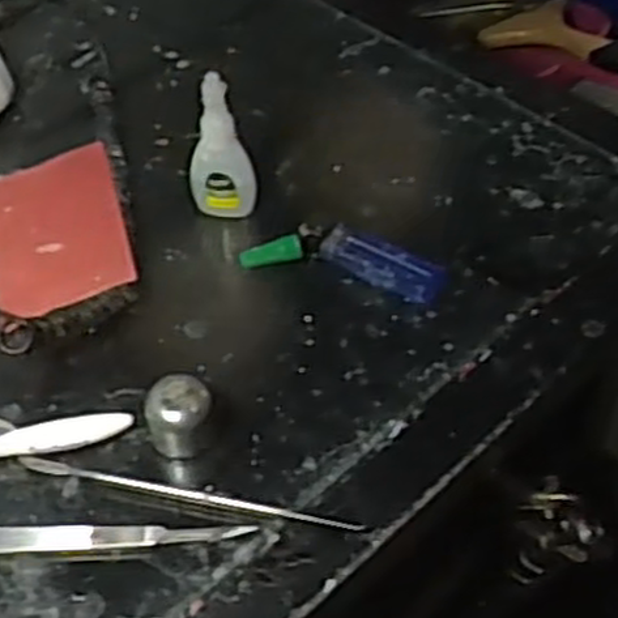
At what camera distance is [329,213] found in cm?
55.5

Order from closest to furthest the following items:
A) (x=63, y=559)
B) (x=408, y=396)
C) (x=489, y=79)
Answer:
(x=63, y=559), (x=408, y=396), (x=489, y=79)

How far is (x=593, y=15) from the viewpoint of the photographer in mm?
885

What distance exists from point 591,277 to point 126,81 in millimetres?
317

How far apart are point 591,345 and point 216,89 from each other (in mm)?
225

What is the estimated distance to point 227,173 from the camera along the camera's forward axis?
0.528m

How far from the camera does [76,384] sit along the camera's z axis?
1.583 ft

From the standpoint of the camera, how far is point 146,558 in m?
0.422

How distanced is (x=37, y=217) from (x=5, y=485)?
161 mm

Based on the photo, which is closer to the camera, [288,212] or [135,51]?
[288,212]

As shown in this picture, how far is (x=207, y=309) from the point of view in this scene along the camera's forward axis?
20.18 inches

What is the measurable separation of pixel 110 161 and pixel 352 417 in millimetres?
214

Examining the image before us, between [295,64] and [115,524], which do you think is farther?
[295,64]

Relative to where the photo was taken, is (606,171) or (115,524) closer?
(115,524)

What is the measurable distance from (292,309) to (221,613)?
0.539 feet

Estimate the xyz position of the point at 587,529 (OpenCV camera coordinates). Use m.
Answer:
(0.147, 0.117, 0.531)

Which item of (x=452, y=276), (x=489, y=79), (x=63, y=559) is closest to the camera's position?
(x=63, y=559)

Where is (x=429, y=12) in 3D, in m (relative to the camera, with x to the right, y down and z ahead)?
(0.112, -0.276, 0.934)

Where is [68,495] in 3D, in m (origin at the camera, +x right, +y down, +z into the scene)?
(-0.109, 0.085, 0.444)

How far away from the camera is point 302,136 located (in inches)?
23.47

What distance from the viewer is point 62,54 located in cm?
65.7

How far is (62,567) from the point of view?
421mm

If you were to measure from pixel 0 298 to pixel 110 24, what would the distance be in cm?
25.4
